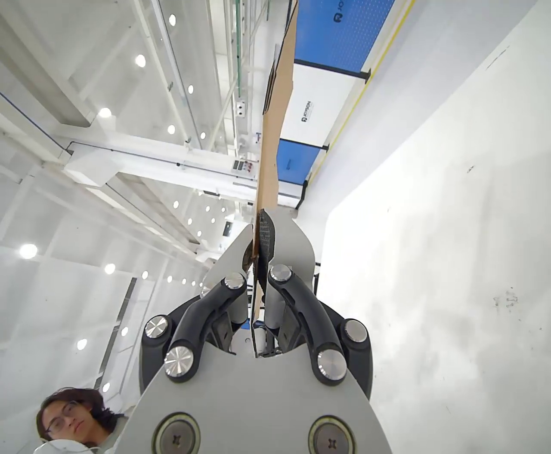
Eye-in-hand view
Taking depth into account, the surface at [445, 247] and the surface at [42, 198] are 4.17 meters apart.
Relative to the camera, the surface at [445, 247] sits at a depth of 0.26 meters.
The real-world distance between the surface at [46, 302] and the surface at [319, 85] is approximately 4.98 meters.
Ranking the surface at [362, 224] and the surface at [388, 225] by depth, the farther comes out as the surface at [362, 224].
